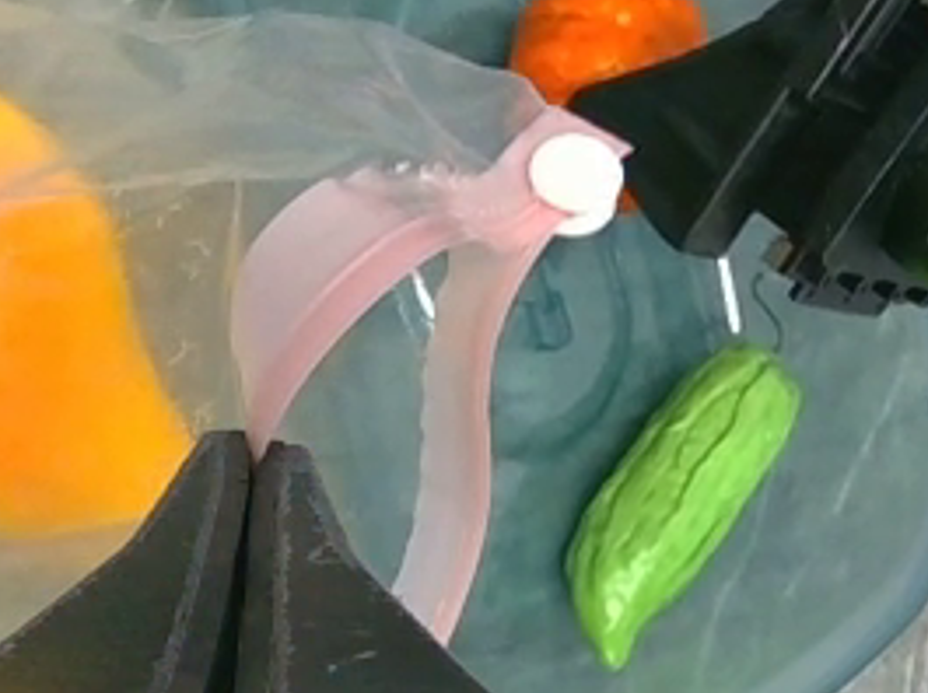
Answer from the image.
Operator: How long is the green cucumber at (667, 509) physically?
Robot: 4.7 inches
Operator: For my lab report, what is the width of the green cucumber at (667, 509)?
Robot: 1.8 inches
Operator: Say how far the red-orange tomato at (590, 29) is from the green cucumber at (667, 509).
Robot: 6.5 inches
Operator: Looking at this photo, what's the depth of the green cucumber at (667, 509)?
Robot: 18.6 inches
